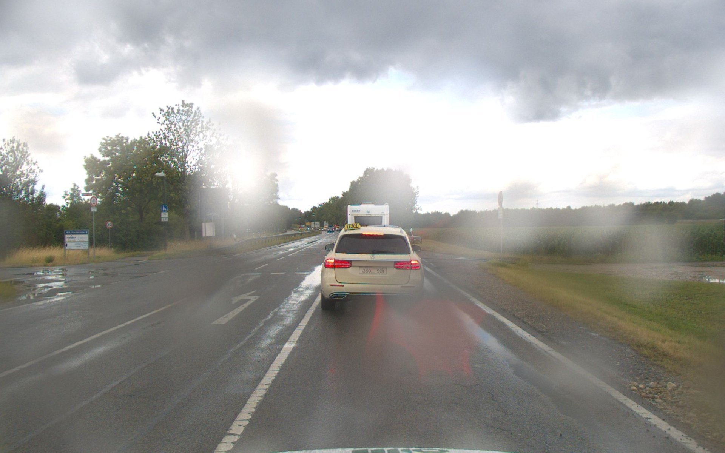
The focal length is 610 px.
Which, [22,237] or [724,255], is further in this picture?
[22,237]

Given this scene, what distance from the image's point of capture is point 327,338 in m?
8.23

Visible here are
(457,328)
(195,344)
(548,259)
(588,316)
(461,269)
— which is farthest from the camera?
(548,259)

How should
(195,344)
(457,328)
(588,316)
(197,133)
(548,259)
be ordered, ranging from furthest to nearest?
(197,133), (548,259), (588,316), (457,328), (195,344)

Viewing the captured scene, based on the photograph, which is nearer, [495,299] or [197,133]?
[495,299]

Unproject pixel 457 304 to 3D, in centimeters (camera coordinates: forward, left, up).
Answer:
(1188, -173, -152)

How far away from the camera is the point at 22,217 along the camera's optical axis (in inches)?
2156

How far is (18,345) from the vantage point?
7870 mm

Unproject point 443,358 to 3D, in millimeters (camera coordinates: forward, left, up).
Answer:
(6950, -861, -1477)

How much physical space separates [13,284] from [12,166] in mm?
42321

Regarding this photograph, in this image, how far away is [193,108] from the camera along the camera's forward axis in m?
51.8

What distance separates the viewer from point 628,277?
2155 cm

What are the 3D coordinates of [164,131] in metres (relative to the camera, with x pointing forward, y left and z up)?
(52.03, 17.43, 7.41)

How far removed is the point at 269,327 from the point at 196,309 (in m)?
2.62

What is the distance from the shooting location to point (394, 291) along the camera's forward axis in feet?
32.5

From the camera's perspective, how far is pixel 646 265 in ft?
95.4

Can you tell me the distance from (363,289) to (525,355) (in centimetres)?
333

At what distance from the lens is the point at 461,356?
7.11 m

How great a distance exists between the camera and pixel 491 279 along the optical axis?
61.1 feet

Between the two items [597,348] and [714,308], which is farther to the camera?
[714,308]

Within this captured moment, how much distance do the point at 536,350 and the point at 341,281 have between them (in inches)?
143

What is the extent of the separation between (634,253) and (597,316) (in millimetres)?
25240

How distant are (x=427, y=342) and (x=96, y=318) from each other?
237 inches
